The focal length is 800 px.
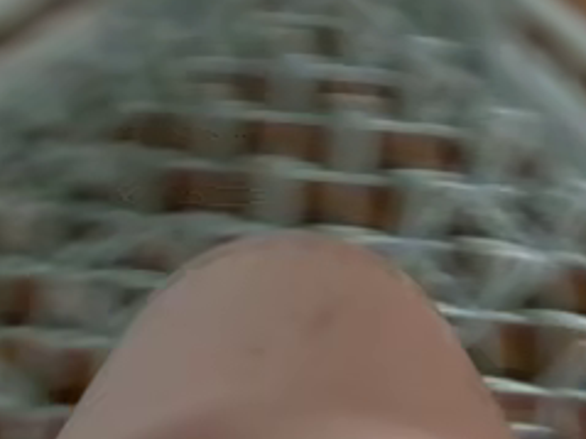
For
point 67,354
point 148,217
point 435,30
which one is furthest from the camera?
point 435,30

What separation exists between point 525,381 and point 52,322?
9.87 inches

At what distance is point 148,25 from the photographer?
1.620 ft

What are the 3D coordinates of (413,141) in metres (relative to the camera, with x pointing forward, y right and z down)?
(0.471, 0.070, -0.046)

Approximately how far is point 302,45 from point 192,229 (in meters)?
0.14

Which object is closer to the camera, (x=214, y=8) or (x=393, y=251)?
(x=393, y=251)

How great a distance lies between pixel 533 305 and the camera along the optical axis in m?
0.43

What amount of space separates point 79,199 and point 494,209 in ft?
0.77

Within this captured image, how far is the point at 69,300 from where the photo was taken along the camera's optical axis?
42.5 centimetres

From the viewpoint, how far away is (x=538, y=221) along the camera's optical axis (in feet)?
1.47

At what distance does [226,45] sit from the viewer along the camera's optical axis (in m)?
0.50

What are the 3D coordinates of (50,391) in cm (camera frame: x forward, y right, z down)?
(40.6, -12.6, 8.9)

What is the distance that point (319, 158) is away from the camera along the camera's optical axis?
1.530 ft

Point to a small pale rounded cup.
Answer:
[278,415]

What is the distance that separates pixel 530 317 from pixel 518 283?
0.065ft

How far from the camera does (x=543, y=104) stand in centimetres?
45.3

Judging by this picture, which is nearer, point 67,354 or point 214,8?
point 67,354

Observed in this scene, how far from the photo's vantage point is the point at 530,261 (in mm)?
439
